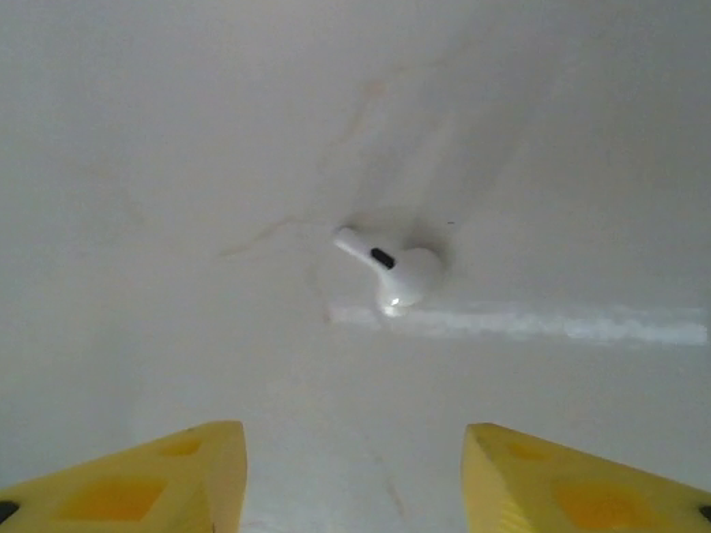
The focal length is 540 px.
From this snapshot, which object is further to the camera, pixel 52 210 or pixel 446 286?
pixel 52 210

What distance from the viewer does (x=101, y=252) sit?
0.706 feet

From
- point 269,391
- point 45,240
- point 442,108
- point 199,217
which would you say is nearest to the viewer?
point 442,108

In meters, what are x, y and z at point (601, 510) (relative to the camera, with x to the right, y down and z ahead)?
(0.033, 0.033, 0.072)

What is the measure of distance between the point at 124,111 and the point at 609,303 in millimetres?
161

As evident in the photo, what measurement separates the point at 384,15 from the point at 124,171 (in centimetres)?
11.2

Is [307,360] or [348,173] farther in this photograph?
[307,360]

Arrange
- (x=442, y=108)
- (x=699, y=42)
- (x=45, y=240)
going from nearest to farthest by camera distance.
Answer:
(x=699, y=42), (x=442, y=108), (x=45, y=240)

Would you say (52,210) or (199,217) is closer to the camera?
(199,217)

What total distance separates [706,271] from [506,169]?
0.167ft

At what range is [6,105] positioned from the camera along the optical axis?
204 millimetres

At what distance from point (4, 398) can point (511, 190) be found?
1.034ft

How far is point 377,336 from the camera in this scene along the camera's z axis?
0.172 meters

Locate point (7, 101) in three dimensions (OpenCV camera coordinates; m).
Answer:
(-0.135, -0.064, 0.203)

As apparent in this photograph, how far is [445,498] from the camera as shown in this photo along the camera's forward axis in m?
0.189

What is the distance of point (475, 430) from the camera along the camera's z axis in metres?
0.087

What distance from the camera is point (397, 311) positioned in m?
0.165

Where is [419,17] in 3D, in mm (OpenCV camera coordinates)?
(15, -60, 127)

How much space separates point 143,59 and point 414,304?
4.51 inches

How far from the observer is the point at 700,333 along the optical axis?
0.427ft

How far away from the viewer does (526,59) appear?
121 mm

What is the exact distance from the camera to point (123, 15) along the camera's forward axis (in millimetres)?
163
